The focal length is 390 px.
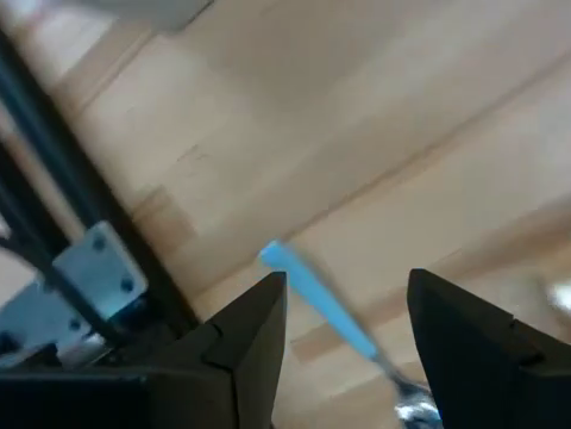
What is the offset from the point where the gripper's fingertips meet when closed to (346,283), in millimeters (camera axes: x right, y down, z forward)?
(18, 20, 115)

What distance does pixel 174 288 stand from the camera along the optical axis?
256mm

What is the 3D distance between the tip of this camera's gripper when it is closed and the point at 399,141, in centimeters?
11.6

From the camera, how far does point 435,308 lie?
0.272 feet

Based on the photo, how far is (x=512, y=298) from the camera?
19.3 centimetres

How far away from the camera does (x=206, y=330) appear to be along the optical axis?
7.1cm

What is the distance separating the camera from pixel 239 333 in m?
0.07

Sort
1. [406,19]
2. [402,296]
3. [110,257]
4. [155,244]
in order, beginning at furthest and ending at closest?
1. [155,244]
2. [110,257]
3. [402,296]
4. [406,19]

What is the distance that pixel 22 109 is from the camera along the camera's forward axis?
256 mm

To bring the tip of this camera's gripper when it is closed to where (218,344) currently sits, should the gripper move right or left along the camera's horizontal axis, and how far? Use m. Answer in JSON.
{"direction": "left", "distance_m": 0.029}

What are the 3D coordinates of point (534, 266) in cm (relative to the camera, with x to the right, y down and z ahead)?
(12.7, 2.6, 18.7)

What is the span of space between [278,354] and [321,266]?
135 mm

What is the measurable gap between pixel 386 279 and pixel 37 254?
0.731 feet

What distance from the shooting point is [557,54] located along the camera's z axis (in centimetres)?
16.8

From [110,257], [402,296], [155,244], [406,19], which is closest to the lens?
[406,19]

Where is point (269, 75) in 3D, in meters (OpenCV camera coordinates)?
(-0.009, -0.076, 0.214)

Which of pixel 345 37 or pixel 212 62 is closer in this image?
pixel 345 37

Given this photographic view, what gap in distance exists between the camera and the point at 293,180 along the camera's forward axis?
22.2 centimetres

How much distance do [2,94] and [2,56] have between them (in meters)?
0.02

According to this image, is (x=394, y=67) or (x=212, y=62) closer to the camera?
(x=394, y=67)

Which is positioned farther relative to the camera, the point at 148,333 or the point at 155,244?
the point at 155,244

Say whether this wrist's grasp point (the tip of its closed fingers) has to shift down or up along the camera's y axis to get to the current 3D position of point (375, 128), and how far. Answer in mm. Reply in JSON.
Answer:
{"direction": "up", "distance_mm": 66}

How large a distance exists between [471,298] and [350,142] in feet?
0.45

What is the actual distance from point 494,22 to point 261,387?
0.19 metres

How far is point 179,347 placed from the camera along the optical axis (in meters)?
0.07

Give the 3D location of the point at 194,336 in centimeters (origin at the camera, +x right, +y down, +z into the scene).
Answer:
(-1.6, 2.2, 6.9)
